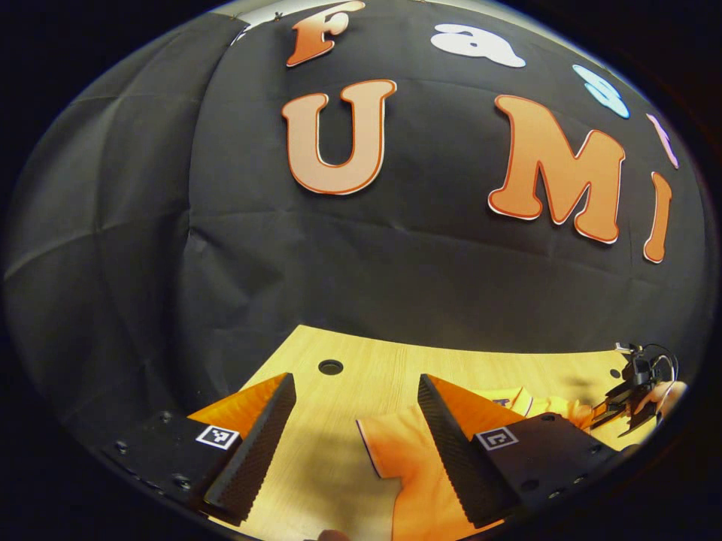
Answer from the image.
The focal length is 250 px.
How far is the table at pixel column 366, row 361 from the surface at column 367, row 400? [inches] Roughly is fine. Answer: 5 in
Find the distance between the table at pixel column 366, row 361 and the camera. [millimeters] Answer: 509 mm
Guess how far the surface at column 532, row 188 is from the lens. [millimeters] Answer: 366 mm
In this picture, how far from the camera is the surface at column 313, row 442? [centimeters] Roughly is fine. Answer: 28 cm
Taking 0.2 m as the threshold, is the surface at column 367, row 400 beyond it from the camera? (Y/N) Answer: Y
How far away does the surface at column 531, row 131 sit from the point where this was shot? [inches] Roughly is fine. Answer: 12 in
